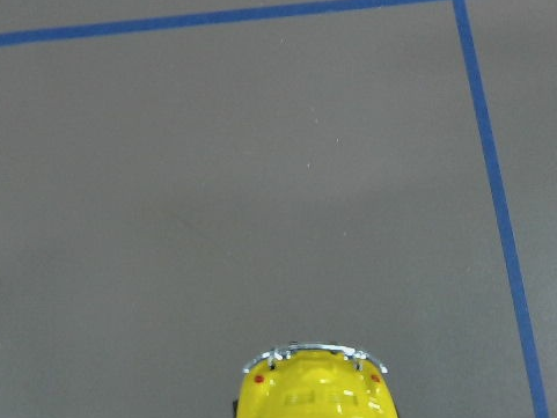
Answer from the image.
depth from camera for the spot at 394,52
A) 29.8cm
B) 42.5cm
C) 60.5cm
B
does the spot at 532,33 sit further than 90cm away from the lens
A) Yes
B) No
B
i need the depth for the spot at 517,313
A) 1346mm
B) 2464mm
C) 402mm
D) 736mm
C
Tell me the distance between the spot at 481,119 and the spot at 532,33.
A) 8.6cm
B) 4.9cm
A
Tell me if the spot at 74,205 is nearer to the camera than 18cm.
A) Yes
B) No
B
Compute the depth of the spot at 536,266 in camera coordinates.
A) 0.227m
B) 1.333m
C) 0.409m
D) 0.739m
C
